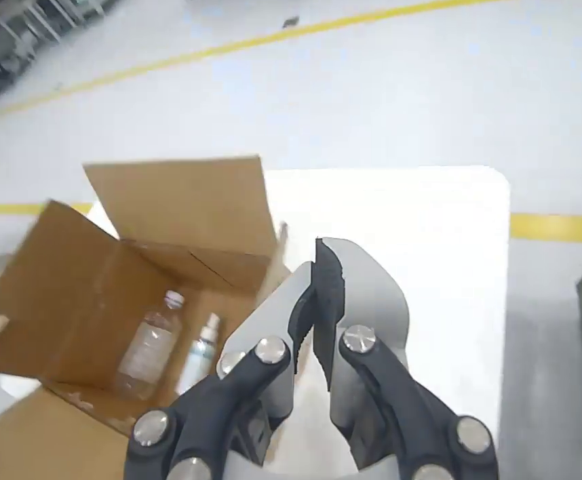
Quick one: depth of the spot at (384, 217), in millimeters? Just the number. 538
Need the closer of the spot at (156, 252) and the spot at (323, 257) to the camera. spot at (323, 257)
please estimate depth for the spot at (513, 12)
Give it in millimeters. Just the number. 1529
